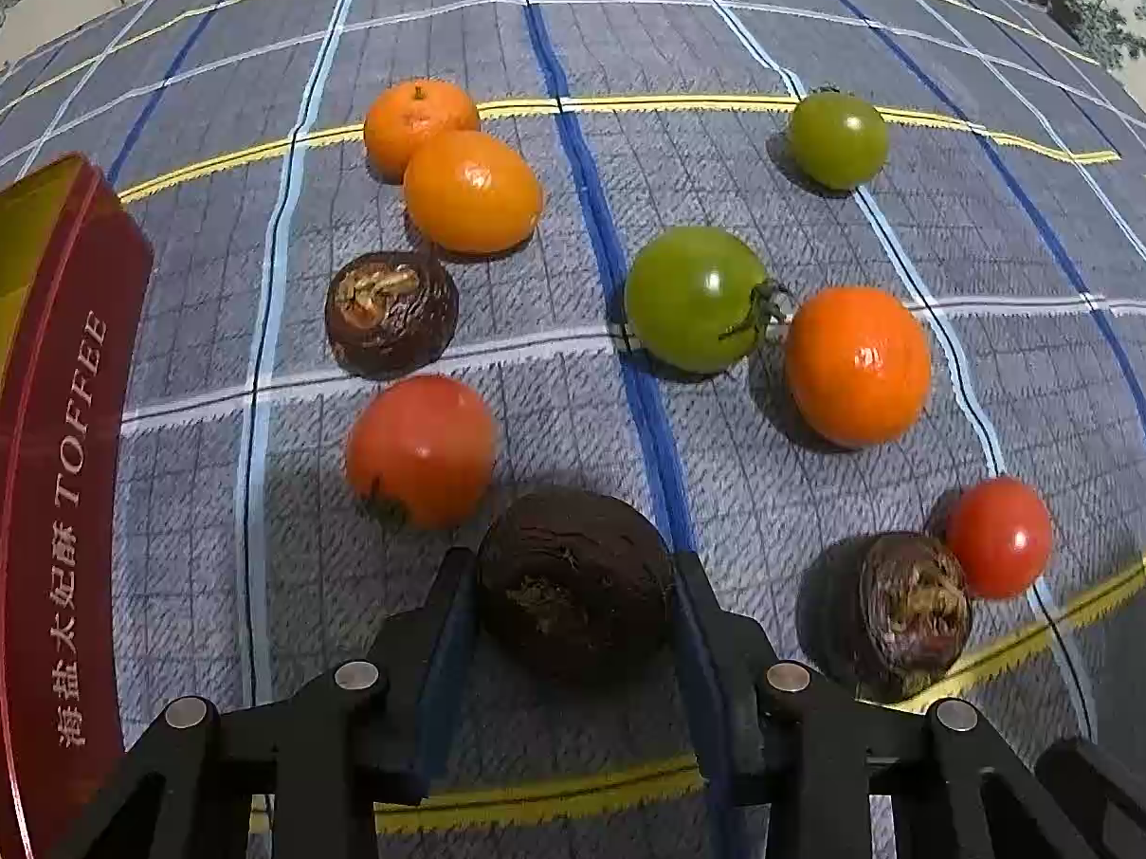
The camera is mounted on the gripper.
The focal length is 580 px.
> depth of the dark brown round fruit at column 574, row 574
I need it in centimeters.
The dark brown round fruit at column 574, row 574 sits about 10.0 cm away.
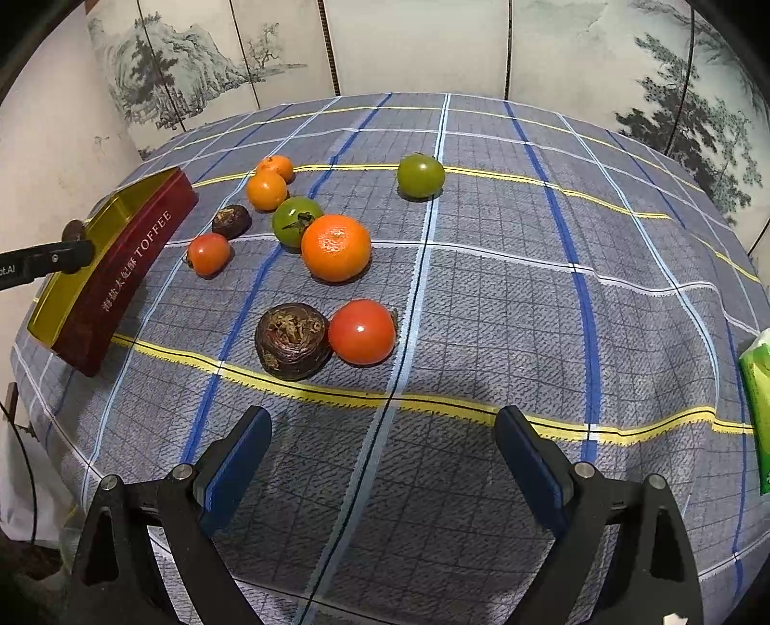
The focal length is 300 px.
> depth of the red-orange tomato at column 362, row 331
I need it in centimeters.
The red-orange tomato at column 362, row 331 sits about 13.1 cm away.
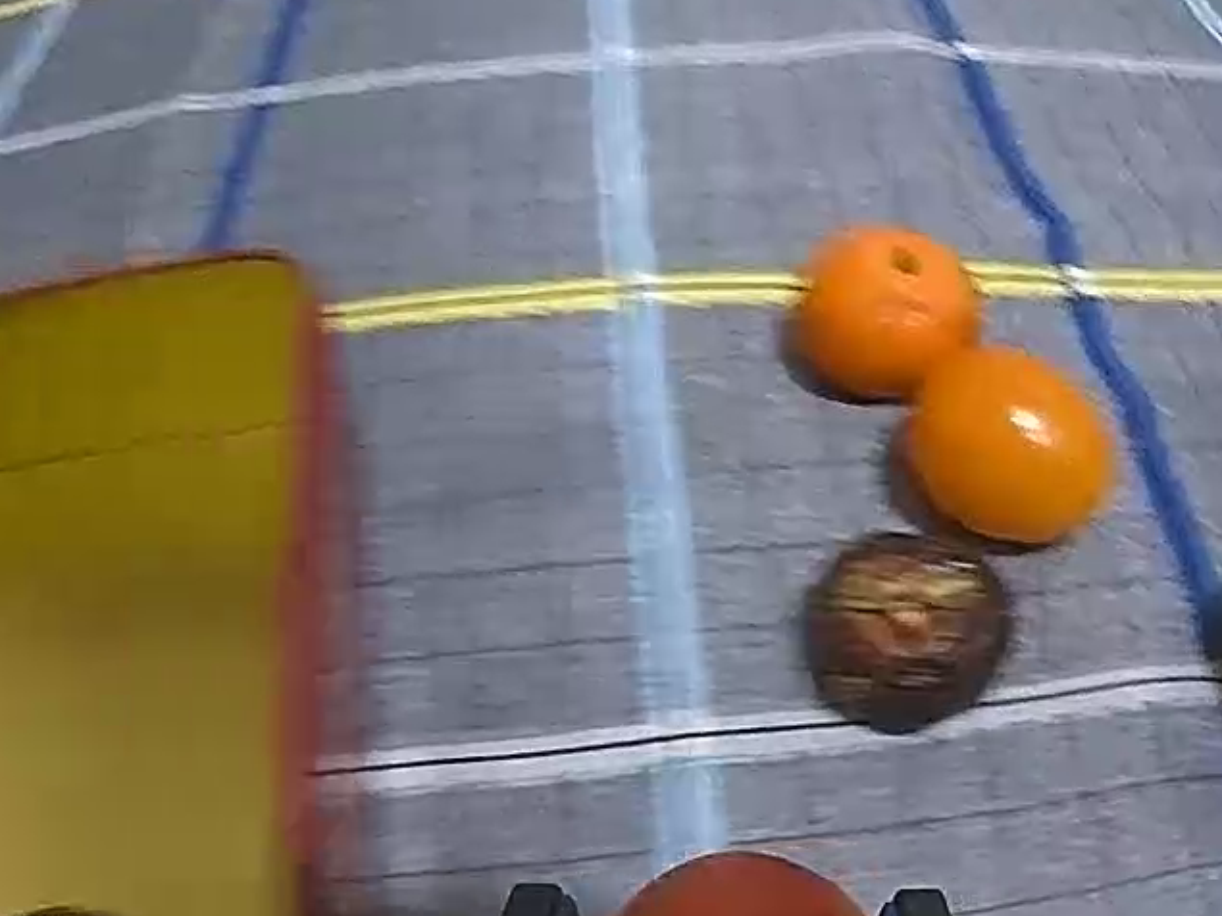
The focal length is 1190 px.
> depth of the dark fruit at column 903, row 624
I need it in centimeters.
The dark fruit at column 903, row 624 sits about 19.3 cm away.
